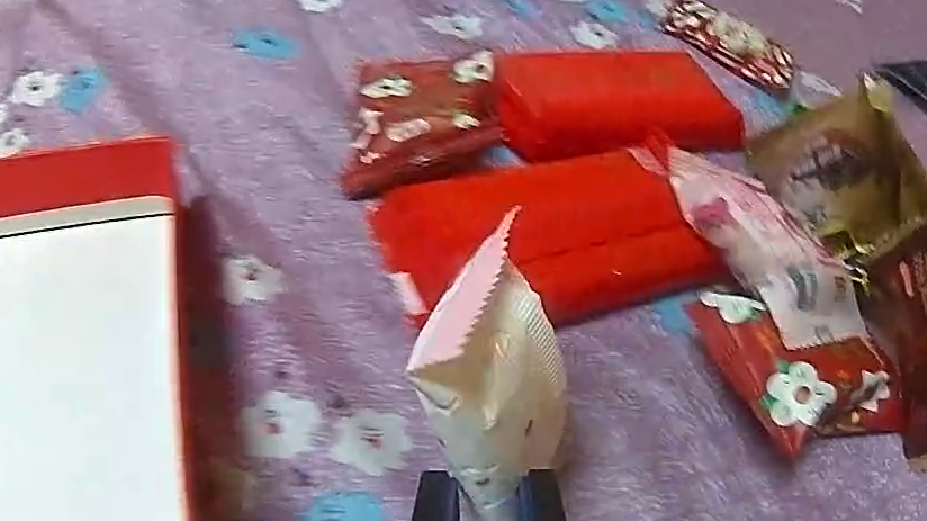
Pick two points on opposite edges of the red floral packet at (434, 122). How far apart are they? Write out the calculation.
Physical size ~ 4.6 cm
Opposite edges: (358, 131), (495, 116)
Size in pixels = sqrt((495 - 358)**2 + (131 - 116)**2) = 138 px
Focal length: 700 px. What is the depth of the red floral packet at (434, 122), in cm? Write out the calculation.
Distance = focal length * physical size / size in pixels = 700 * 4.6 / 138 = 23.3 cm
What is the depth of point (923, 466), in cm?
16.9
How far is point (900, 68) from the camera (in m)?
0.336
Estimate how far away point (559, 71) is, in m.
0.255
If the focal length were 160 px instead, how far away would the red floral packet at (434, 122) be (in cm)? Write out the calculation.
Distance = focal length * physical size / size in pixels = 160 * 4.6 / 138 = 5.3 cm
